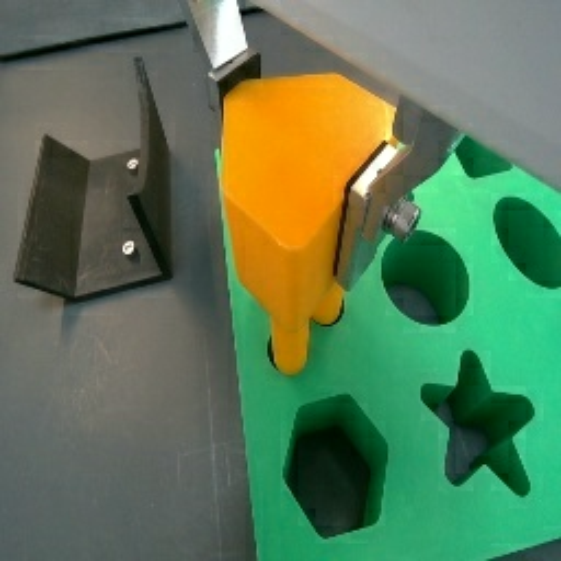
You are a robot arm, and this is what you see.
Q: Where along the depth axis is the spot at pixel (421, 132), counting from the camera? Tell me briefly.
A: It's roughly 3.5 inches from the lens.
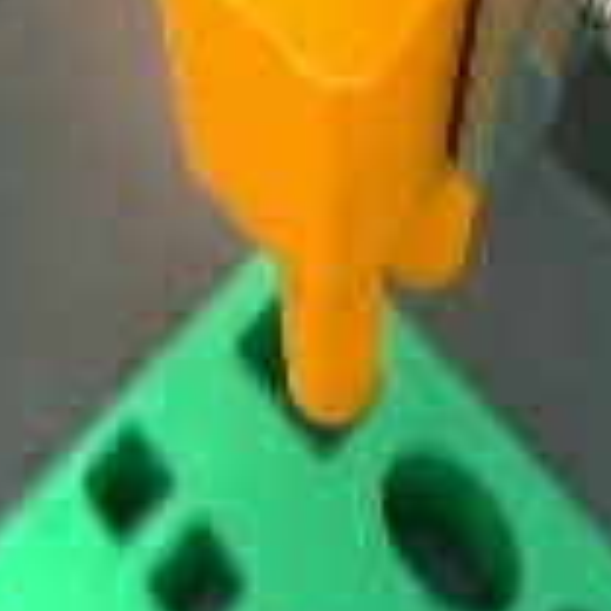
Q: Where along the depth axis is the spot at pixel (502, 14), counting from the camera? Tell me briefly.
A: It's roughly 4.4 inches from the lens.
